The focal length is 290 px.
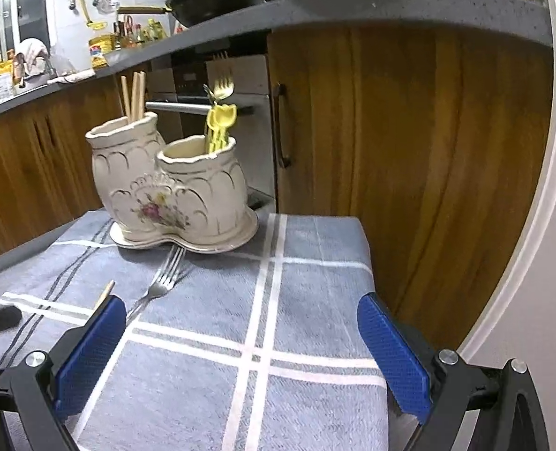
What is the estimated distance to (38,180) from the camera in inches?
38.59

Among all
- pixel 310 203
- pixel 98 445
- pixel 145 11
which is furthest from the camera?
pixel 145 11

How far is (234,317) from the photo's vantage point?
0.242 metres

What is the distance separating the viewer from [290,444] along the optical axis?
5.75 inches

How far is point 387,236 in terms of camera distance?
0.418 meters

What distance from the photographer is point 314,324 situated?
0.232 meters

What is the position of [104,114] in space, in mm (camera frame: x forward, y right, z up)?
(1118, -810, 531)

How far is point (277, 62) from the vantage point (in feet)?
1.388

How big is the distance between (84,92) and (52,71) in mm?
488

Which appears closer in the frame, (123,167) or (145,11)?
(123,167)

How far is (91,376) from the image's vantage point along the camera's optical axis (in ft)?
0.226

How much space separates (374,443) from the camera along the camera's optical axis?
140 mm

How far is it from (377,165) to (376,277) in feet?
0.628

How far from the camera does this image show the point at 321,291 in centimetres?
26.5

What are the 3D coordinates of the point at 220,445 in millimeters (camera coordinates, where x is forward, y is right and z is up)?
(145, -31, -144)

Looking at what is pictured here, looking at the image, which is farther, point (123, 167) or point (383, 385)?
point (123, 167)

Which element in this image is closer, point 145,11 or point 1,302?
point 1,302

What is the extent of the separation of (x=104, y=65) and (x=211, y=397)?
172.3cm

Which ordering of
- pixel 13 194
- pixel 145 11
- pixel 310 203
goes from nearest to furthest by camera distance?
1. pixel 310 203
2. pixel 145 11
3. pixel 13 194

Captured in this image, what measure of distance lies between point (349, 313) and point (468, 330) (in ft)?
0.861

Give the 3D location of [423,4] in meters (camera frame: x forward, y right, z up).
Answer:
(0.206, 0.163, 0.224)

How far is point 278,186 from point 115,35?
4.998ft

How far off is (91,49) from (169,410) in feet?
6.019
